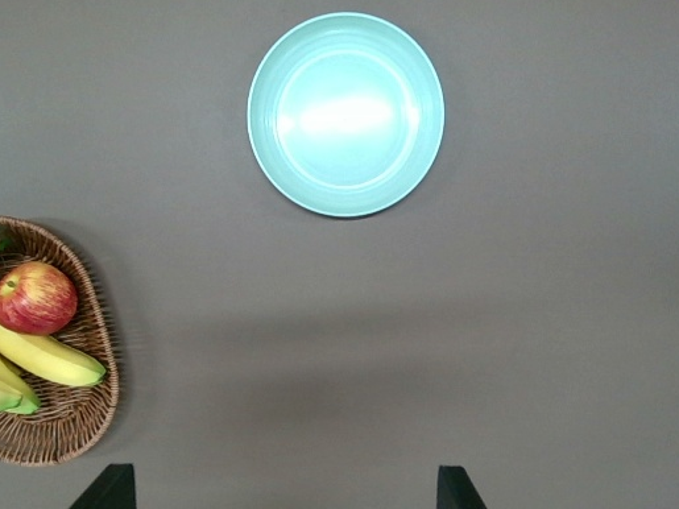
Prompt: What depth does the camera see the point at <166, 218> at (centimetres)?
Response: Roughly 54.7 cm.

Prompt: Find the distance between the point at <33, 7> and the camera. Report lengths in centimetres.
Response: Depth: 52.1 cm.

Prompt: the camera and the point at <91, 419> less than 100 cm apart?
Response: Yes

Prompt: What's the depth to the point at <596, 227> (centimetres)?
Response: Close to 56.1 cm.

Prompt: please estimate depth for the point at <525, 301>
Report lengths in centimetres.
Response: The depth is 56.7 cm.

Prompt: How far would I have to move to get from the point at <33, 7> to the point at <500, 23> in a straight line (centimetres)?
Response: Best guess: 47.7 cm.

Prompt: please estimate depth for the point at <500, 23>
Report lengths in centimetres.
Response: The point at <500, 23> sits about 53.7 cm away.

